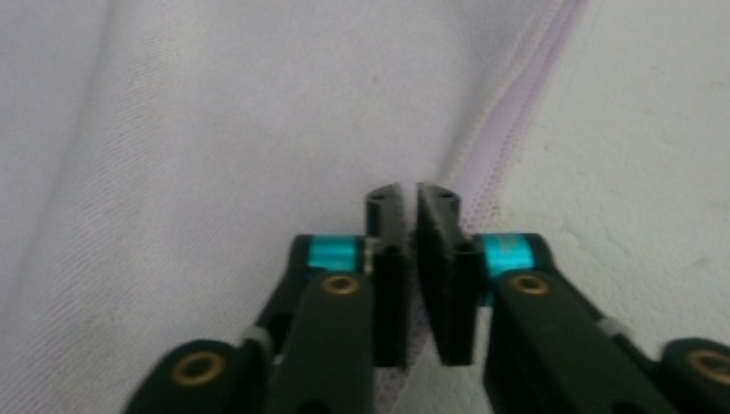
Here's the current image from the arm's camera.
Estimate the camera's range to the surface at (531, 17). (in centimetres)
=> 15.9 centimetres.
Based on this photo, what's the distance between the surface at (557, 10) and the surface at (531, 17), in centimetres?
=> 1.2 centimetres.
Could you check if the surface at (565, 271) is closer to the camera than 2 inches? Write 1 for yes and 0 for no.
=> 0
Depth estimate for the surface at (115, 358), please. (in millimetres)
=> 88 millimetres.
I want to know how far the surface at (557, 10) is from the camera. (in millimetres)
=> 161 millimetres.
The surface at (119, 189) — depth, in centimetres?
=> 10.6 centimetres.
